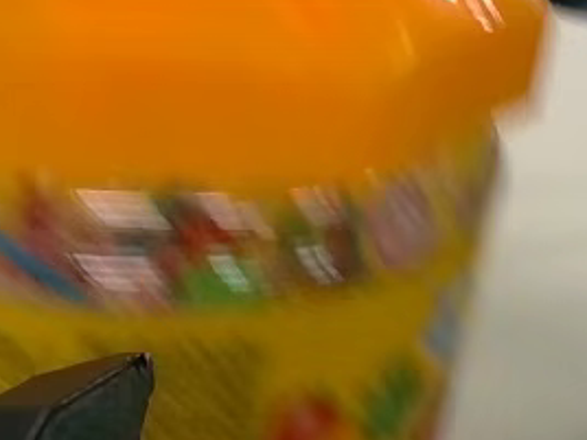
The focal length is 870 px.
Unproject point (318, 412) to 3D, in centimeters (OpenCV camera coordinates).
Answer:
(0.4, 2.8, 12.5)

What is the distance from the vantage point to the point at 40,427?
73 mm

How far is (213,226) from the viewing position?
4.17 inches

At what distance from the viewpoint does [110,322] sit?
0.111 metres

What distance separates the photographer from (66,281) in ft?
0.357

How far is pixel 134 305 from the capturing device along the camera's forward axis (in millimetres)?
110

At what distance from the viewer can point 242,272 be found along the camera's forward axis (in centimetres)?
10.9

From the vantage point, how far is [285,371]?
0.389ft

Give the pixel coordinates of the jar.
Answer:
(147, 248)

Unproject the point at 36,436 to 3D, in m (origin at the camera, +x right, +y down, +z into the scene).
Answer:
(-0.021, 0.018, 0.072)

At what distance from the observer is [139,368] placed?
96 mm
